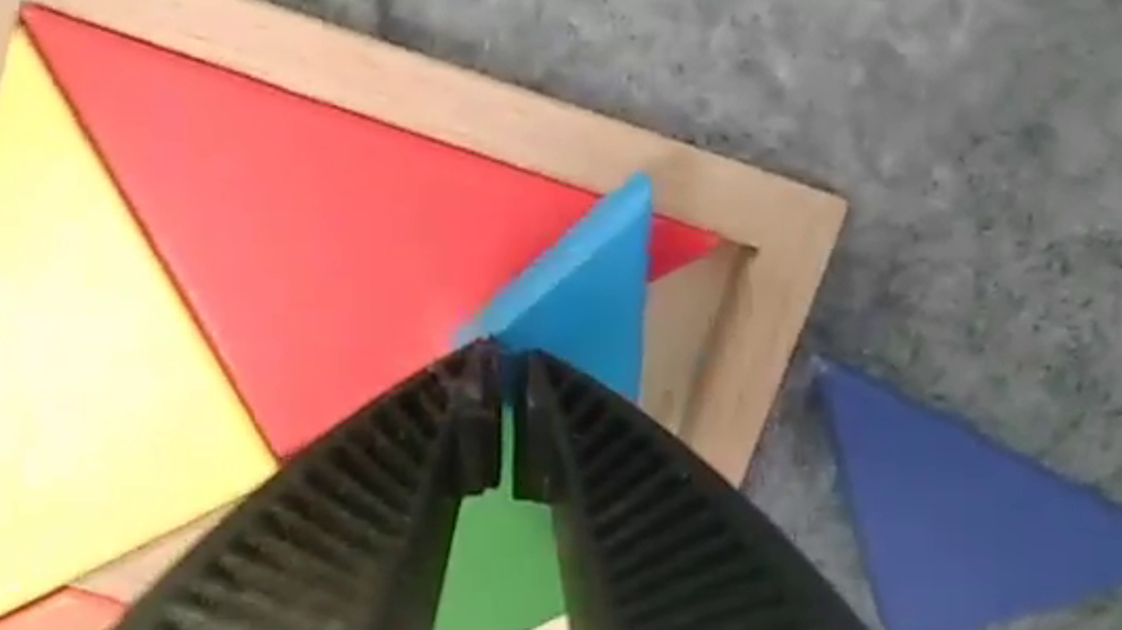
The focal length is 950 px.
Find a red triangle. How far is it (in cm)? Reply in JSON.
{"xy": [306, 243], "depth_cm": 12.9}
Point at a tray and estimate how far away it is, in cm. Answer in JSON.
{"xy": [411, 93], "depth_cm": 12.5}
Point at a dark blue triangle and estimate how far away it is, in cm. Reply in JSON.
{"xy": [979, 527], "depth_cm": 14.3}
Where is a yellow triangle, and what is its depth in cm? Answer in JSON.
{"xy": [53, 430], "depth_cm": 13.2}
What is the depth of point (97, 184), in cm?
12.6
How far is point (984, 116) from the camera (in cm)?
13.6
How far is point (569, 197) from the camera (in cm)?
12.9
